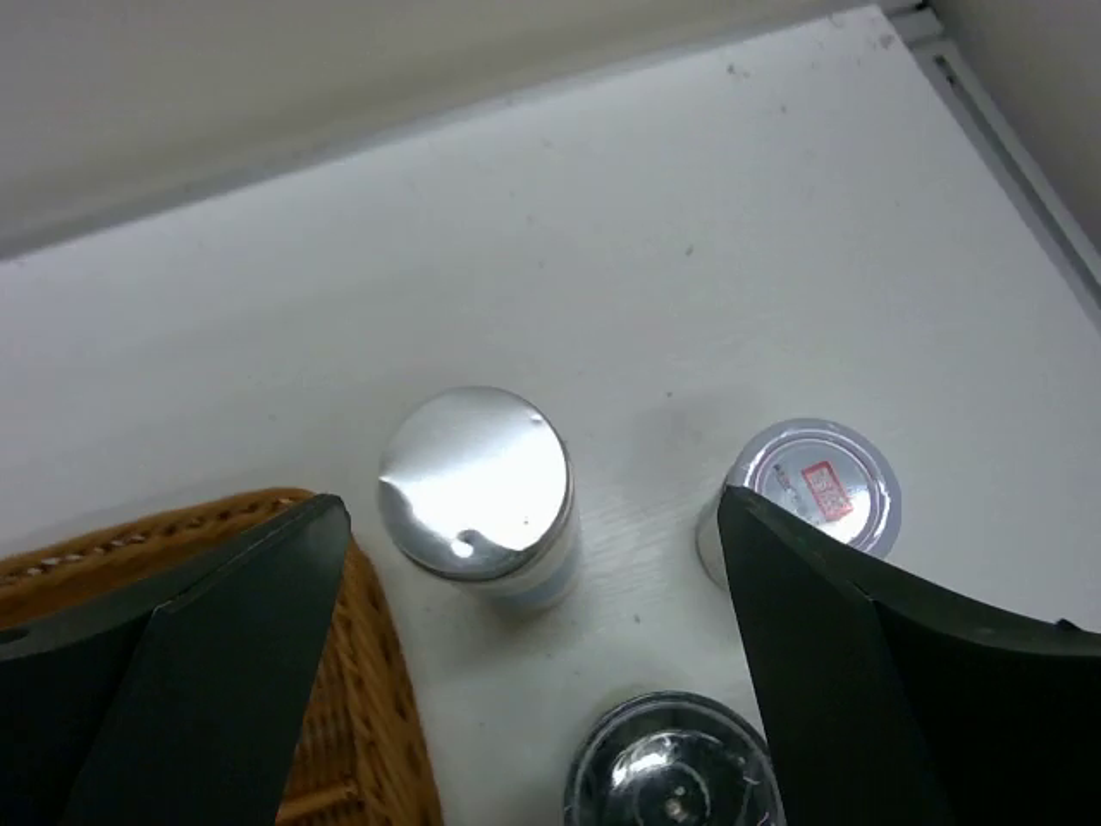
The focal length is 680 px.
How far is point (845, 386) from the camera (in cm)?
35.9
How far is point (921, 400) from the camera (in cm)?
35.3
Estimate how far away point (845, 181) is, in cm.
40.3
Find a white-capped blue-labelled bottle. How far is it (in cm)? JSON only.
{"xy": [473, 482], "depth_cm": 20.0}
